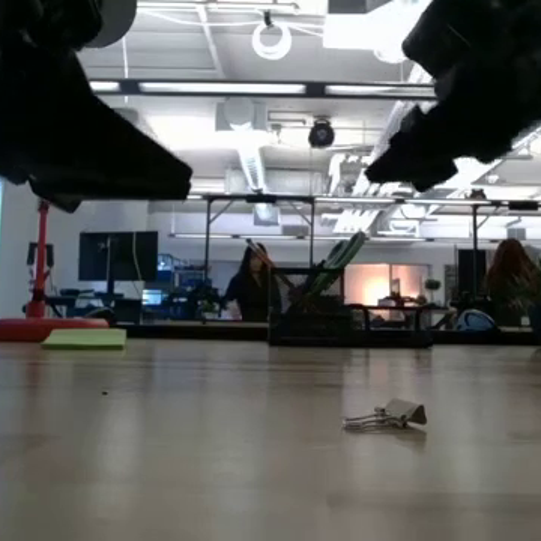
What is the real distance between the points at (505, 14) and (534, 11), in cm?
1.6
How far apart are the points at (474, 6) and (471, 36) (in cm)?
2.1
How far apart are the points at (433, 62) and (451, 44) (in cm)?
2.4
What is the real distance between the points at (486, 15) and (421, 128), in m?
0.087
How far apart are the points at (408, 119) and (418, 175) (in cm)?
5.3
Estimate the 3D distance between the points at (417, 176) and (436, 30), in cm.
10.2
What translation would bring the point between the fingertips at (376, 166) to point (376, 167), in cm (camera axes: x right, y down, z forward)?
0.2, -0.2, 1.2
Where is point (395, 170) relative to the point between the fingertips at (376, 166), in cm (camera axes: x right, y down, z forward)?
1.7, 0.0, 1.6
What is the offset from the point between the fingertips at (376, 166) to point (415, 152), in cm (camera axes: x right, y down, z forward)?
2.3, -0.6, -1.5
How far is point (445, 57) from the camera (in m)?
0.360
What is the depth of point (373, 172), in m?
0.344
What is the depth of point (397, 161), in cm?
31.8
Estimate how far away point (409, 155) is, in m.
0.318
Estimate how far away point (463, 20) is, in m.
0.334
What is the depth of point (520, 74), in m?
0.293
